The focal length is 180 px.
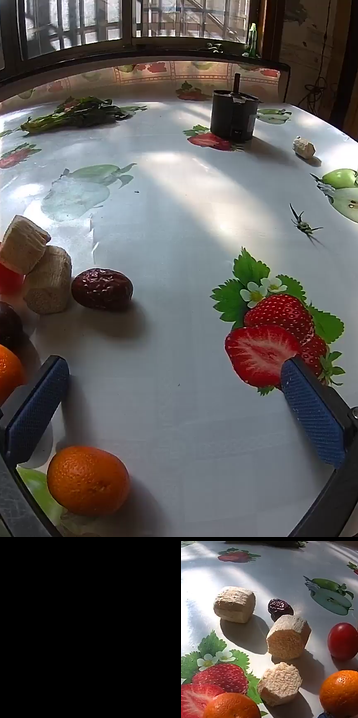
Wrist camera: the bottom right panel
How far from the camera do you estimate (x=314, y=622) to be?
18.2 centimetres

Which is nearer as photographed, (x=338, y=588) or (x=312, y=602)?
(x=312, y=602)

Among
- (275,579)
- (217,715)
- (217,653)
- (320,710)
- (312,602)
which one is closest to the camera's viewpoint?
(217,715)

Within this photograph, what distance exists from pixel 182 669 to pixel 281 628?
8.2cm

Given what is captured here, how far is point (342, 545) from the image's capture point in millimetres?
502

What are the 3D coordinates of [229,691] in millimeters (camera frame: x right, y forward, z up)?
(-28, 117, -43)

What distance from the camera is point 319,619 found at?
0.187 m

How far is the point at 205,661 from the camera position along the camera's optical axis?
0.434ft

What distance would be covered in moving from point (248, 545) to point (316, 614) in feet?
0.817

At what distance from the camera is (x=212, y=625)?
0.530 ft

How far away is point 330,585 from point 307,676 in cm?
17.0

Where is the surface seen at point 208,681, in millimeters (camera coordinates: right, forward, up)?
(-44, 120, -38)

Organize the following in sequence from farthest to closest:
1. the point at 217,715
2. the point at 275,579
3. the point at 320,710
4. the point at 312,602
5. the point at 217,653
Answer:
the point at 275,579
the point at 312,602
the point at 217,653
the point at 320,710
the point at 217,715

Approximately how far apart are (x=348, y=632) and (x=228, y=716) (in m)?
0.110

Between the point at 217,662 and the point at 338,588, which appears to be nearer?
the point at 217,662

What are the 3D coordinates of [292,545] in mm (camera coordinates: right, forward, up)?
(57, 367, 190)

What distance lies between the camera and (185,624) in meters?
0.160

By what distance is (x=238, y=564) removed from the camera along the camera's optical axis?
267 mm

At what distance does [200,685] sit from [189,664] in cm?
2.2

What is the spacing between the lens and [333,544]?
0.471 m

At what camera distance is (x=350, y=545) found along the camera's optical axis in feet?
1.716

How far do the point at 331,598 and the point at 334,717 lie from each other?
0.553 ft

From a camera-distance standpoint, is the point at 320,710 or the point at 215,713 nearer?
the point at 215,713
